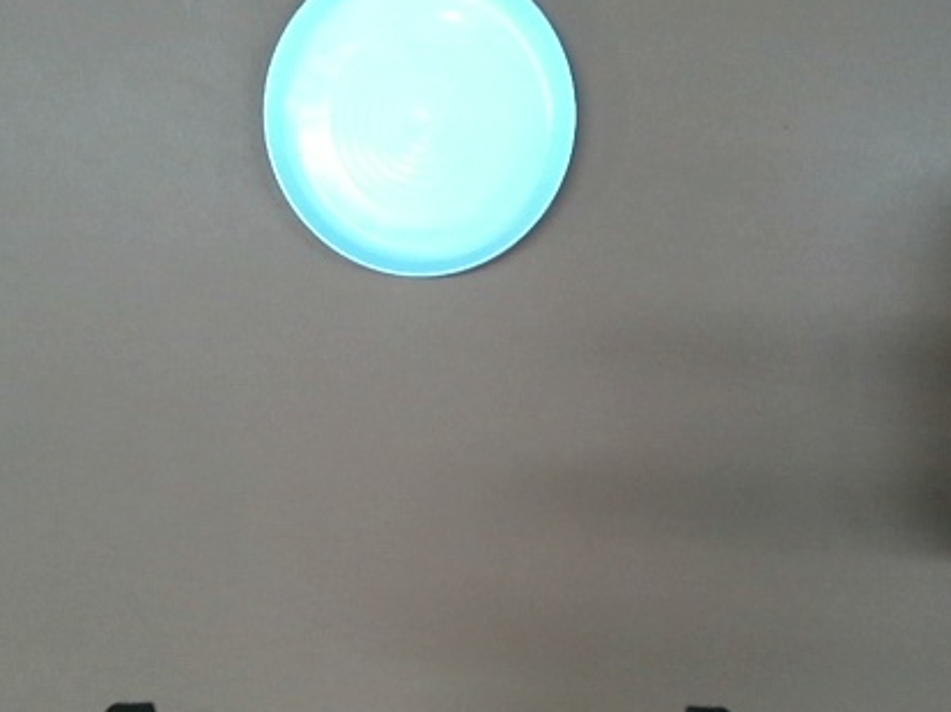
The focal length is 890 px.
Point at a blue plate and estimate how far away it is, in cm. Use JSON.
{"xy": [419, 90], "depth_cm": 53.7}
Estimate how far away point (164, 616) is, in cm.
61.6
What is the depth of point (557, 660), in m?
0.62
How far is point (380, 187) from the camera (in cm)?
55.0
